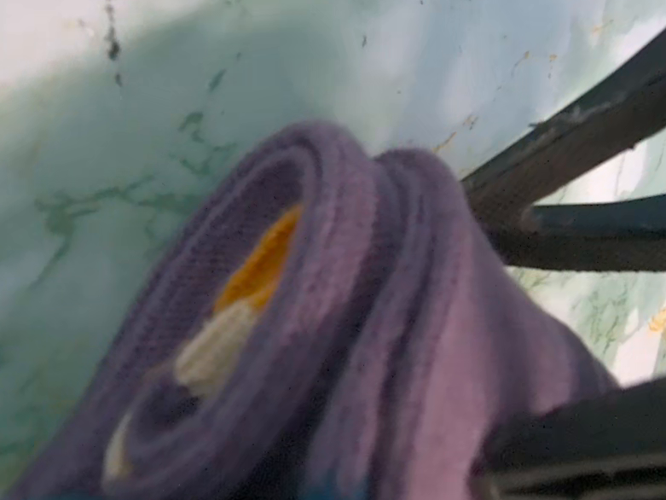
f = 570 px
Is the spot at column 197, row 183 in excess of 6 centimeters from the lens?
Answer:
Yes
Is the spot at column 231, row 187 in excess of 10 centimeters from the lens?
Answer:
No
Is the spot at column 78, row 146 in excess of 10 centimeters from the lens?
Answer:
No
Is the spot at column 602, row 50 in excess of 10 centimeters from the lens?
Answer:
Yes
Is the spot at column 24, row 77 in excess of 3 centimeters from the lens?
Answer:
Yes
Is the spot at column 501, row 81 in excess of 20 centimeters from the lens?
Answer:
No
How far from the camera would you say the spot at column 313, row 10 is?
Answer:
About 10 centimeters from the camera.
